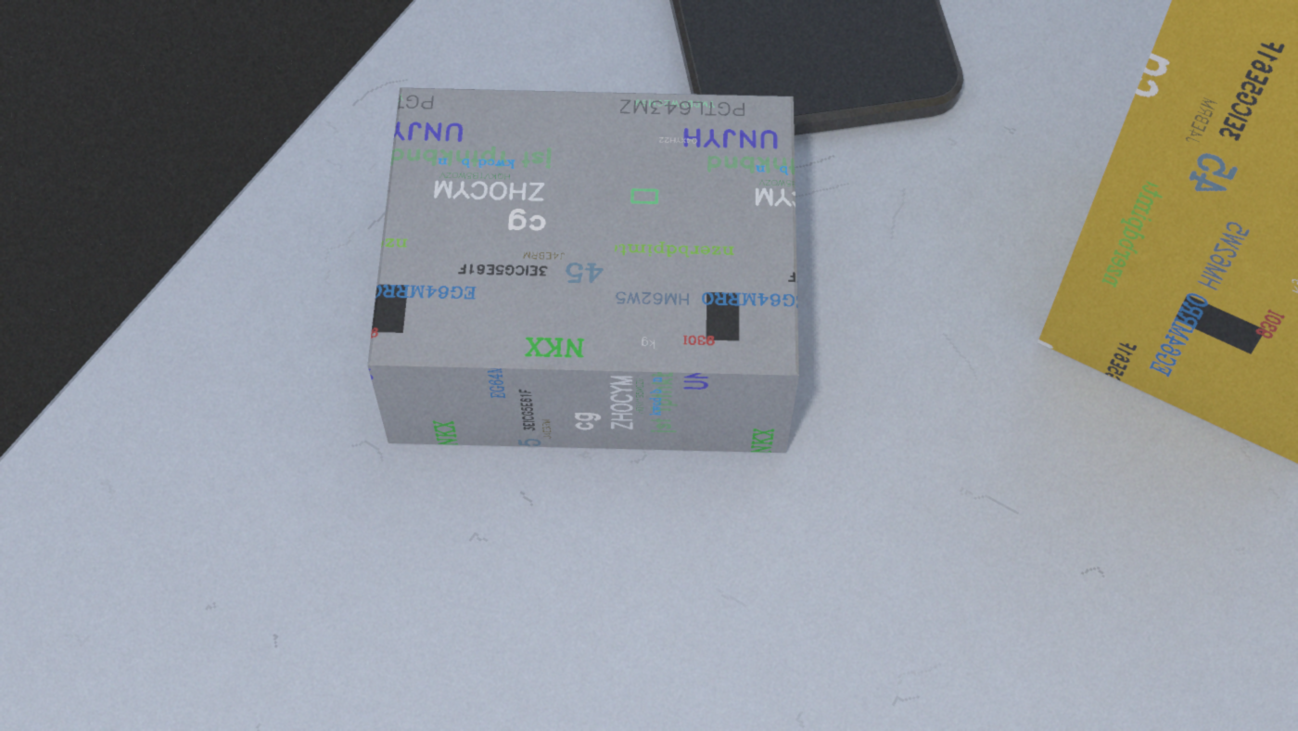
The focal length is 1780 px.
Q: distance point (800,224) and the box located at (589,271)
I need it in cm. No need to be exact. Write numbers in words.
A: eight centimetres
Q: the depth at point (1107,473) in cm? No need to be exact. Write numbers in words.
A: forty-five centimetres
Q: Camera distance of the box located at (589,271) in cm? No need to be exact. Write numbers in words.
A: forty-three centimetres
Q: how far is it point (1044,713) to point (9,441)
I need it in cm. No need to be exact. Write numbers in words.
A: eighty-six centimetres
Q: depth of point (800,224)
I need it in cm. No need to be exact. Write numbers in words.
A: forty-nine centimetres
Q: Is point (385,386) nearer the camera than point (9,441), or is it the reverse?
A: point (385,386)
